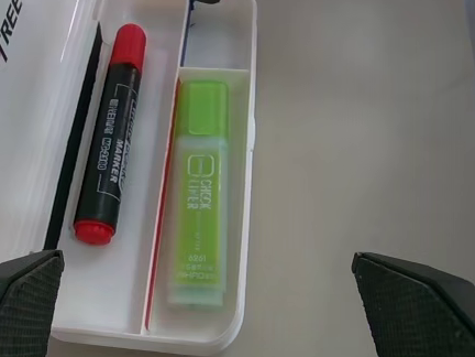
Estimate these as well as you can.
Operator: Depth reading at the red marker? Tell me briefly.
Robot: Roughly 8 in from the viewpoint.
